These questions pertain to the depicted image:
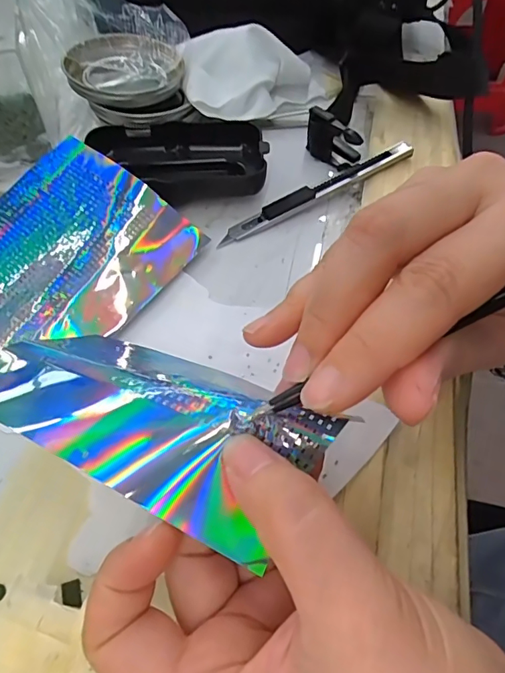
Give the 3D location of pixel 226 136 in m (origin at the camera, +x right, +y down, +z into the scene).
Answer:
(-0.017, -0.127, 0.305)

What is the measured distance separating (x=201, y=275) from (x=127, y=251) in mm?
41

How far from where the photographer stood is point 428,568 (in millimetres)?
187

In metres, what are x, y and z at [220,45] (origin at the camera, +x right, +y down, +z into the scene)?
(-0.022, -0.202, 0.330)

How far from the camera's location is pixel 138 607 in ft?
0.44

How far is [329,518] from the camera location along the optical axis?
0.384ft

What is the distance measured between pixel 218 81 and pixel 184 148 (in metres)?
0.06

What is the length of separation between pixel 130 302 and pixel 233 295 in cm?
5.4

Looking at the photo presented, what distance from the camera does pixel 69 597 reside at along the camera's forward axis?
0.18 metres

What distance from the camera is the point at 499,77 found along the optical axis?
1.83 metres

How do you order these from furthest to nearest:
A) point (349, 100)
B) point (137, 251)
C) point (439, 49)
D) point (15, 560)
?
point (439, 49) → point (349, 100) → point (137, 251) → point (15, 560)

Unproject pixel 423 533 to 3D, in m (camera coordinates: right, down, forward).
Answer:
(0.070, 0.080, 0.194)

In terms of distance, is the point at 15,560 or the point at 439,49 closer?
the point at 15,560

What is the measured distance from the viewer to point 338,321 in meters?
0.13

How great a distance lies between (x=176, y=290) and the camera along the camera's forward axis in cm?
25.7

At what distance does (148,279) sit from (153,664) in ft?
0.58

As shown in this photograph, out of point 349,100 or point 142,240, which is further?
point 349,100

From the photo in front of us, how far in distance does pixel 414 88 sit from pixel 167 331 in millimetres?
238

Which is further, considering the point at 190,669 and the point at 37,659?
the point at 37,659

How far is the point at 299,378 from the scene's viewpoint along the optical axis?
0.14m

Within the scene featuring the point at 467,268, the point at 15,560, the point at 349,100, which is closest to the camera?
the point at 467,268

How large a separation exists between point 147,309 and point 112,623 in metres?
0.15

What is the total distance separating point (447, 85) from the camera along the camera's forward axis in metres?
0.30
